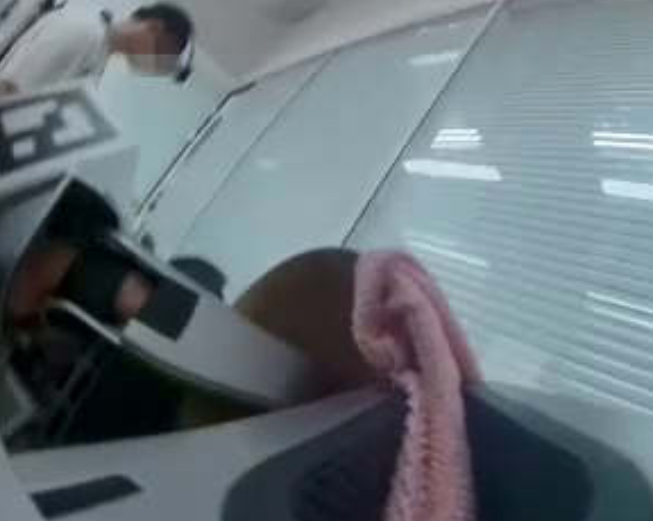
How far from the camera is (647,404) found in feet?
0.893

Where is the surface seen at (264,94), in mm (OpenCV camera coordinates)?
(-476, -1113, 2272)

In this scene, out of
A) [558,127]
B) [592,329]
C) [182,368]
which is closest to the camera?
[182,368]

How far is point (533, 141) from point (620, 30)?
0.417 metres

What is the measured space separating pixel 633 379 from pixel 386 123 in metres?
0.880

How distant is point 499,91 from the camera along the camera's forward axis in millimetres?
681

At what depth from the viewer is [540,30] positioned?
0.686 metres

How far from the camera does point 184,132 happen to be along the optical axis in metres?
3.541

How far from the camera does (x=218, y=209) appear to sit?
1.540 m

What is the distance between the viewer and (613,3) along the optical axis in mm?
539

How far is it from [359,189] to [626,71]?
685mm

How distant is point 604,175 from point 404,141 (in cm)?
51.7

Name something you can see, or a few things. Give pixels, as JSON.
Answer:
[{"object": "cloth", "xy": [416, 431]}]

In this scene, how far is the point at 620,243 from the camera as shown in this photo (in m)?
0.361

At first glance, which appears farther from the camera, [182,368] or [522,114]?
[522,114]

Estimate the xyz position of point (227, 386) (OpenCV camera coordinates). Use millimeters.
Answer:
(-33, 41, 117)

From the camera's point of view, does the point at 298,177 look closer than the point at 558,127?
No

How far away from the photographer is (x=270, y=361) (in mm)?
125
